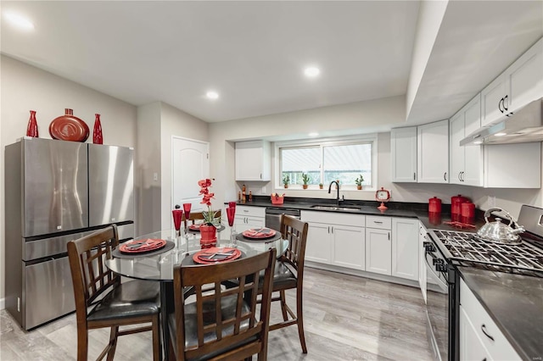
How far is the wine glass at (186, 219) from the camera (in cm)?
191.8
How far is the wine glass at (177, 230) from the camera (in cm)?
179.2
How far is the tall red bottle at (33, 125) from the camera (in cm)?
231.8
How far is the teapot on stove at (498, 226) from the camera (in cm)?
168.2
